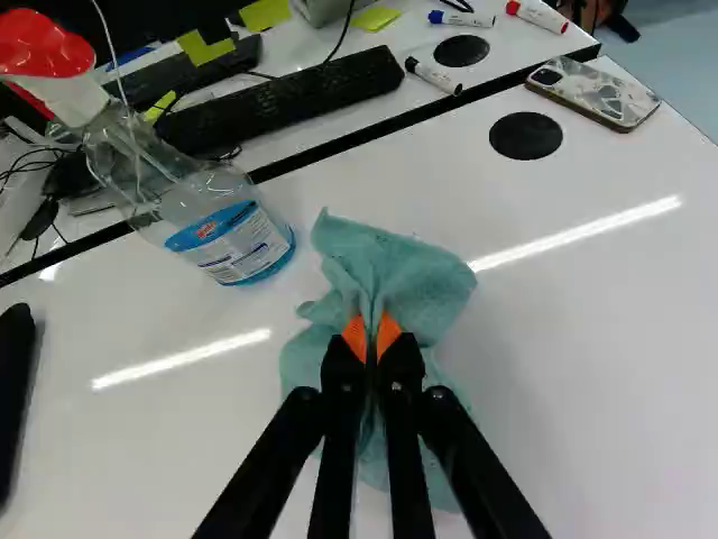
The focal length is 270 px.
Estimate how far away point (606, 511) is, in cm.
19.9
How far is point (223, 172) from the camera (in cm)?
24.8
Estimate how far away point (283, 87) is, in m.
0.453
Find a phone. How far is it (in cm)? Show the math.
Position in the image: (599, 92)
Edges: (544, 65), (650, 116)
Span in pixels = sqrt((650 - 544)^2 + (116 - 65)^2) = 118 px
Physical span ≈ 16.1 cm
Depth = focal length * physical span / span in pixels = 270 * 16.1 / 118 = 36.8 cm
